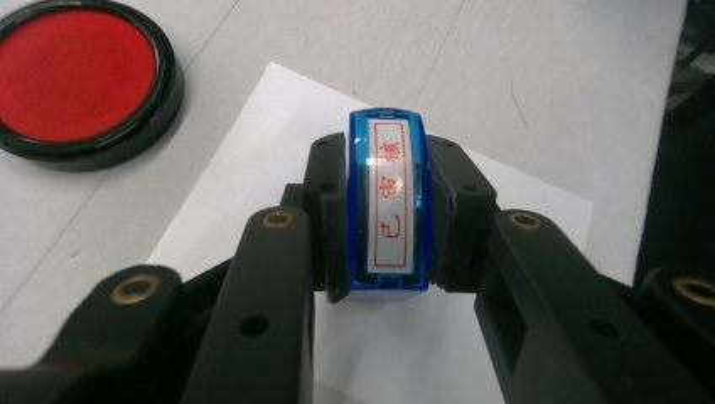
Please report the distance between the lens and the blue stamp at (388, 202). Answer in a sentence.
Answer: The blue stamp at (388, 202) is at a depth of 3.9 inches.
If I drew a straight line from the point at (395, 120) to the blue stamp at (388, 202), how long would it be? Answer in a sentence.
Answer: A straight line from the point at (395, 120) to the blue stamp at (388, 202) would be 1.0 inches long.
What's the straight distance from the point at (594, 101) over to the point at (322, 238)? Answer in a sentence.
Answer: The 3D distance between the point at (594, 101) and the point at (322, 238) comes to 6.0 inches.
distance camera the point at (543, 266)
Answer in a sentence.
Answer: The camera's distance to the point at (543, 266) comes out to 2.6 inches.
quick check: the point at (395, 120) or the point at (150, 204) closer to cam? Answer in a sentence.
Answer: The point at (395, 120) and the point at (150, 204) differ in depth, and the closer of them is the point at (395, 120).
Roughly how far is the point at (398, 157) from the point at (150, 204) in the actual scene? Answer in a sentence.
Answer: The real-world distance between the point at (398, 157) and the point at (150, 204) is approximately 3.6 inches.
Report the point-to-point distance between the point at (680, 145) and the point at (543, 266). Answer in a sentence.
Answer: In the real scene, the point at (680, 145) and the point at (543, 266) are separated by 6.5 inches, point to point.
